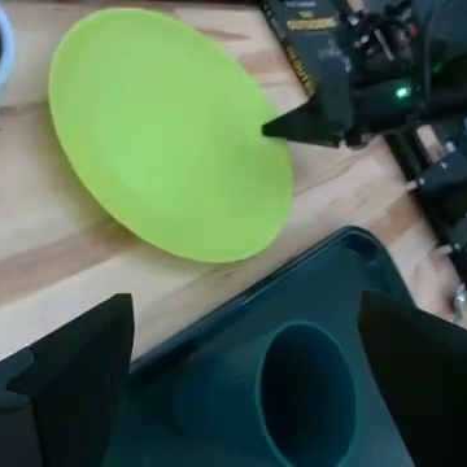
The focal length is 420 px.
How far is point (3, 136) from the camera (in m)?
0.291
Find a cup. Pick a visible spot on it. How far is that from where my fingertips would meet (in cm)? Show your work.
Where the fingertips would meet: at (246, 311), depth ≈ 11.0 cm
Cup: at (288, 414), depth ≈ 27.9 cm
Ahead = object depth - fingertip depth = 27.9 - 11.0 = 16.9 cm
Right of the fingertips ≈ 4.4 cm
Down from the fingertips ≈ 9.9 cm
Straight-line distance = sqrt(ahead^2 + right^2 + down^2) = sqrt(16.9^2 + 4.4^2 + 9.9^2) = 20.1 cm
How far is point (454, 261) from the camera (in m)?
0.630
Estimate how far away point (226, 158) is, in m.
0.410
